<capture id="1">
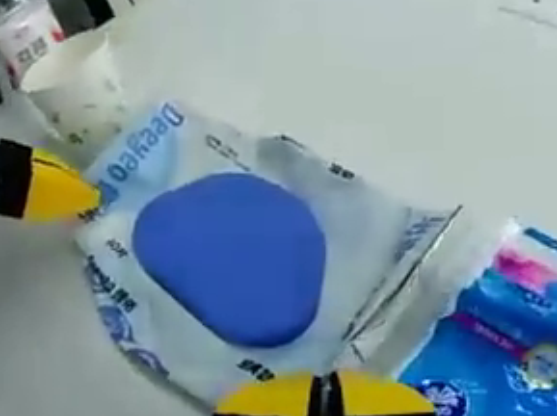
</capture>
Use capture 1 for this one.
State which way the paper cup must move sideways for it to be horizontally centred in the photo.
Right.

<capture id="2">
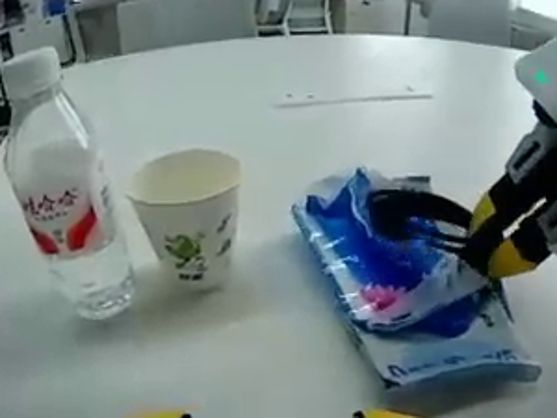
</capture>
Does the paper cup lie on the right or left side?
Left.

